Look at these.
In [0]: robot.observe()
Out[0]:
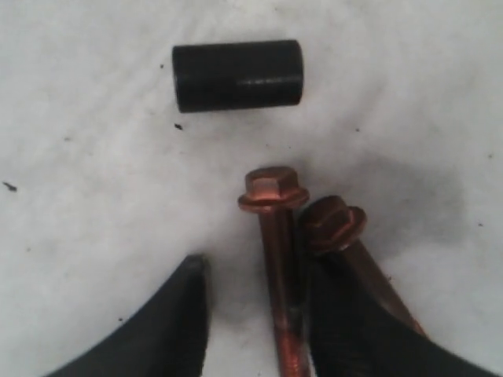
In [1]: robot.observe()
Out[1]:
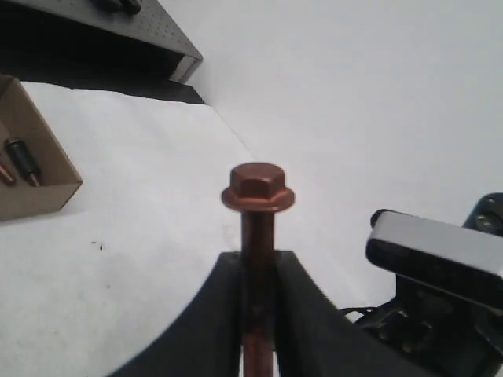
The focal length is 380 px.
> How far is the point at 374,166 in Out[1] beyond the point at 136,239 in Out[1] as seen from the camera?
How much farther the point at 374,166 in Out[1] is than the point at 136,239 in Out[1] from the camera: 24.7 cm.
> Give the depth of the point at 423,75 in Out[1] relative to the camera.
The camera depth at the point at 423,75 in Out[1] is 65.4 cm.
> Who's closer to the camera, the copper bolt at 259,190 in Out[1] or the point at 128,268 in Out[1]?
Out of the copper bolt at 259,190 in Out[1] and the point at 128,268 in Out[1], closest to the camera is the copper bolt at 259,190 in Out[1].
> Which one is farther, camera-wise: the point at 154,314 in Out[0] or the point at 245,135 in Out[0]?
Of the two, the point at 154,314 in Out[0] and the point at 245,135 in Out[0], the farther is the point at 245,135 in Out[0].
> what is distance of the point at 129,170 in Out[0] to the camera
The camera is separated from the point at 129,170 in Out[0] by 11.6 cm.
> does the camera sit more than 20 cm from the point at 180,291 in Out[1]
Yep
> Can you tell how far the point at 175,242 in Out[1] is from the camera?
From where the picture was taken, the point at 175,242 in Out[1] is about 51.4 cm away.
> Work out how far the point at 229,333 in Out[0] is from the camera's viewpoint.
The camera sees the point at 229,333 in Out[0] at a depth of 12.5 cm.
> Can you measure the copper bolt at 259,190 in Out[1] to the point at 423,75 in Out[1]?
The actual distance between the copper bolt at 259,190 in Out[1] and the point at 423,75 in Out[1] is close to 65.0 cm.
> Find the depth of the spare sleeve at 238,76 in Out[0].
Measured from the camera, the spare sleeve at 238,76 in Out[0] is 10.1 cm away.
